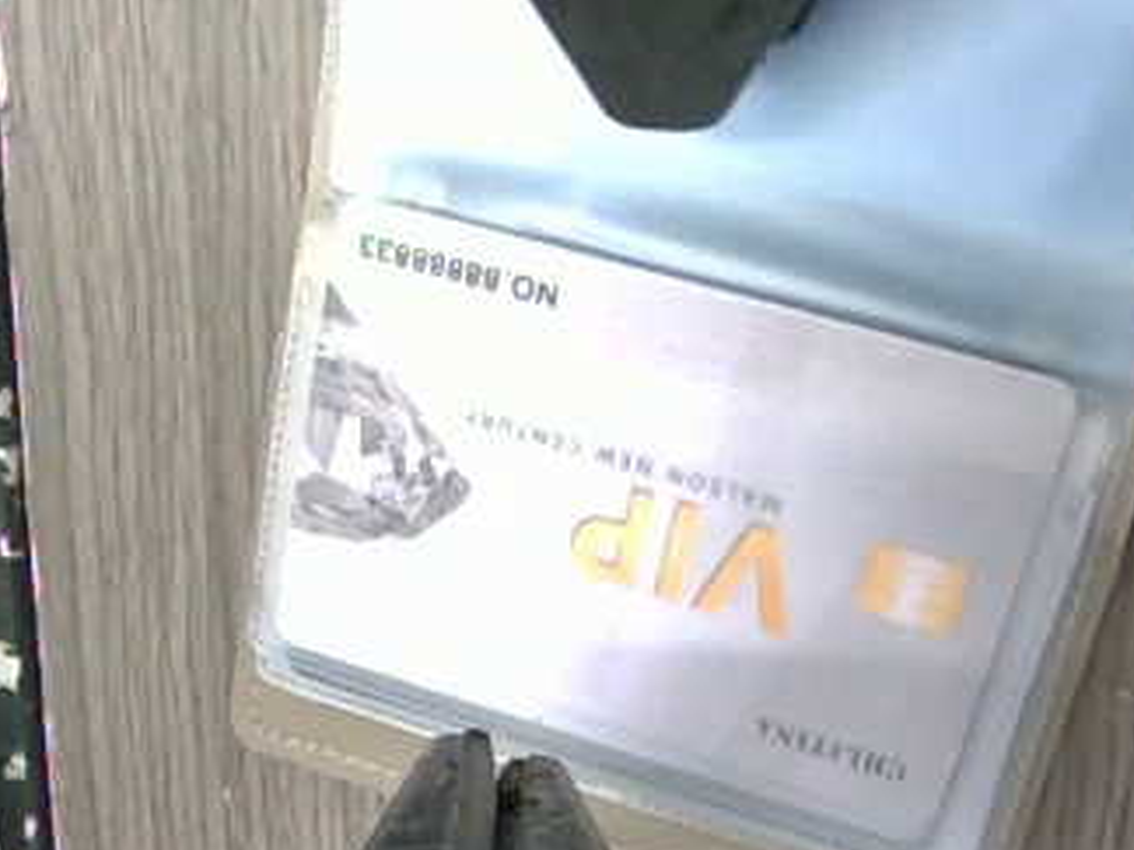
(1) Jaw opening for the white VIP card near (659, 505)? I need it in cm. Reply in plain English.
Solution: The breadth of the white VIP card near (659, 505) is about 5.8cm.
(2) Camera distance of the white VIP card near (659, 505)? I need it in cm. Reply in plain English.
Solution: The camera is separated from the white VIP card near (659, 505) by 17.5cm.
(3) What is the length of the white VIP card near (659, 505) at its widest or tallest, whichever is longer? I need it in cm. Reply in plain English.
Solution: The object referred to as the white VIP card near (659, 505) is roughly 9.1cm long.
